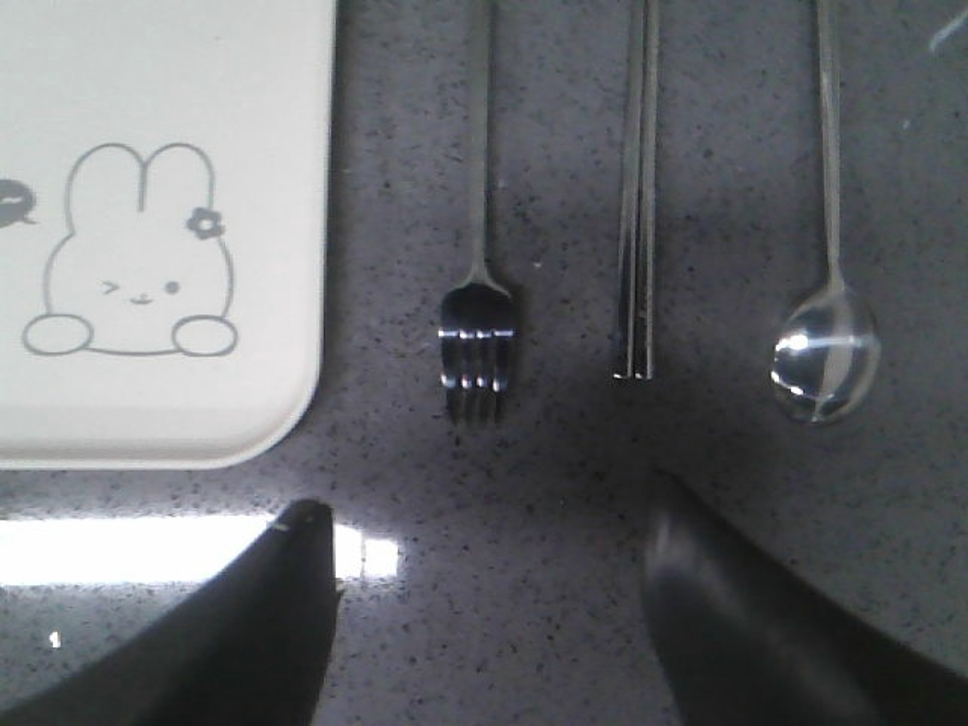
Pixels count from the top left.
[request] If this photo were flipped left-to-right, on which side would the spoon at pixel (828, 347) appear, right or left?
A. left
B. right
[reply] A. left
[request] If a person looks straight into the lens, is the fork at pixel (478, 316) on their left side relative to the spoon at pixel (828, 347)?
A. yes
B. no
[reply] B. no
